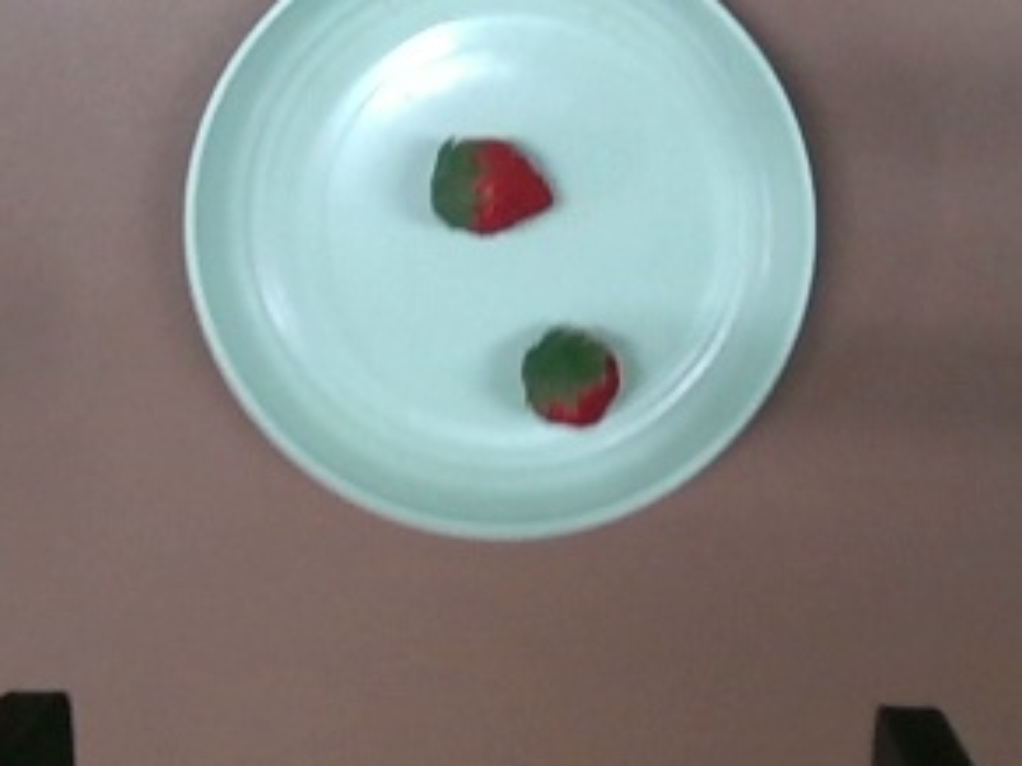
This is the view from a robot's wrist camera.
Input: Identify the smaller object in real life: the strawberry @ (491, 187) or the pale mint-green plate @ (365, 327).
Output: strawberry
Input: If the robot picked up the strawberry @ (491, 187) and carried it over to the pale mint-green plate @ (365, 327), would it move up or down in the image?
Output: down
